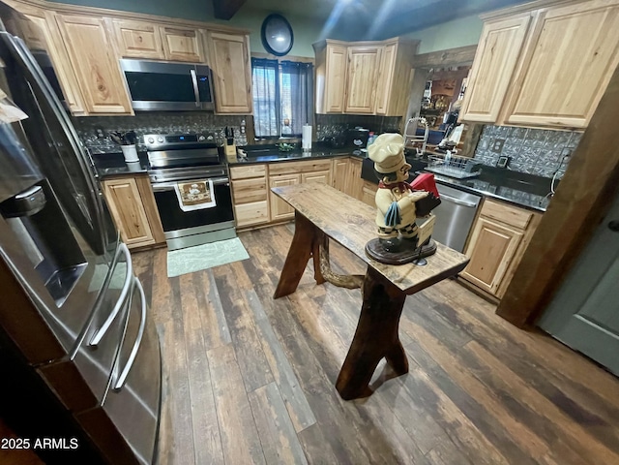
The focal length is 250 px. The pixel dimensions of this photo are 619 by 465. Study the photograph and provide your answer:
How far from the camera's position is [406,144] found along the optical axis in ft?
11.4

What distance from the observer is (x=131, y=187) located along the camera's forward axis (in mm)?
2436

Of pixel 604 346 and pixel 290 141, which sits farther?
pixel 290 141

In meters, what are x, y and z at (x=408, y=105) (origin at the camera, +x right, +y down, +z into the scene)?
(1.29, -1.65, 3.18)

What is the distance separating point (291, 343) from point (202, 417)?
0.66 meters

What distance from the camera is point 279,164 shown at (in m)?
3.03

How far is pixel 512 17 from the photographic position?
6.10 ft

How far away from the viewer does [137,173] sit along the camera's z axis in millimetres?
2406

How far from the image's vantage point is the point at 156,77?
2.38 m

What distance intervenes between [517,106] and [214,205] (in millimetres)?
2969

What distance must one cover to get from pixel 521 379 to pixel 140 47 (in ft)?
13.3

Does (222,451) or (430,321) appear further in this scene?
(430,321)

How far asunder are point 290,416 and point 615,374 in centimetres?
212

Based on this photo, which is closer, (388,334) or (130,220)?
(388,334)

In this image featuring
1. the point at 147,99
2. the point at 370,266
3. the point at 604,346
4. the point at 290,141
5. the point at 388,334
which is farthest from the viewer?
the point at 290,141

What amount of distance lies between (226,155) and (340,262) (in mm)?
1898

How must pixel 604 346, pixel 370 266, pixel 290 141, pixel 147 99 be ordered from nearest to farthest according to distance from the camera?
pixel 370 266
pixel 604 346
pixel 147 99
pixel 290 141

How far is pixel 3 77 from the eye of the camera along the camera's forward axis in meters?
0.66

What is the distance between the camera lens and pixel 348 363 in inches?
54.7

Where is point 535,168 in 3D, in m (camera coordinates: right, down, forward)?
(2.03, -0.58, 2.21)

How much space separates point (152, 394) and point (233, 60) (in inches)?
120

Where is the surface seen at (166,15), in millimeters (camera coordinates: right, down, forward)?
(-1487, -2253, 2555)

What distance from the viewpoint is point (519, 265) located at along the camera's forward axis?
6.06 ft
